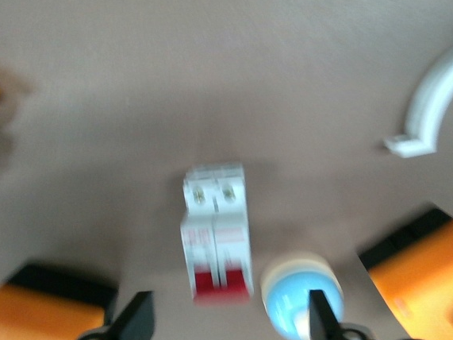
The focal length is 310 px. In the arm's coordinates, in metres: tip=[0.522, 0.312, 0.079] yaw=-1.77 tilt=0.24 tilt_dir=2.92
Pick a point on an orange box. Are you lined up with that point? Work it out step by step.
Orange box: at (440, 281)
Spot straight below the gripper: (231, 288)
Error right in the image ≈ 0.126 m
Error up in the image ≈ -0.007 m, ignoring height (the point only appears above the landing spot because of the viewpoint)
Image right, in the arm's axes = (cos(yaw), sin(yaw)) = (cos(-1.77), sin(-1.77)) = (-0.198, -0.980)
Image up, in the arm's axes = (-sin(yaw), cos(yaw)) = (0.980, -0.198)
Move = error right · image right + error up · image up = 0.126 · (-0.198, -0.980) + (-0.007) · (0.980, -0.198) = (-0.032, -0.122) m
Goal = tip + move = (0.522, 0.312) + (-0.032, -0.122) = (0.490, 0.190) m
Length of the move = √((-0.032)² + (-0.122)²) = 0.126 m
Lined up (within 0.02 m)? 0.126 ≥ 0.02, so no
